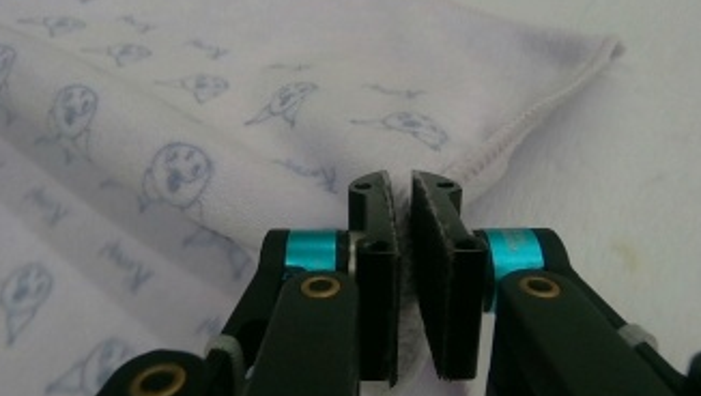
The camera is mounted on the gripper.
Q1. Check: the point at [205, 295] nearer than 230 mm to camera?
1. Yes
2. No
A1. 1.

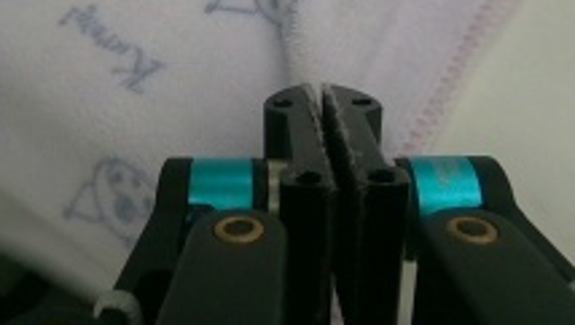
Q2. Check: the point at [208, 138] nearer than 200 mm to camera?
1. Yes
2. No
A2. 1.

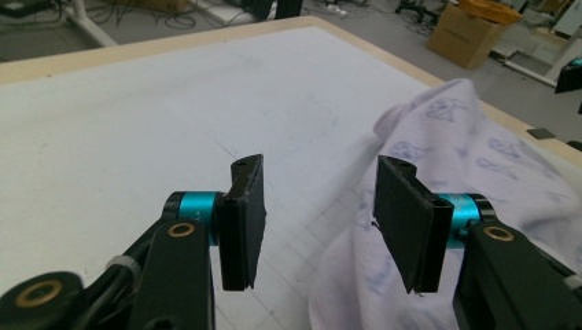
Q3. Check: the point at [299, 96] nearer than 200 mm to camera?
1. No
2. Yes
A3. 1.

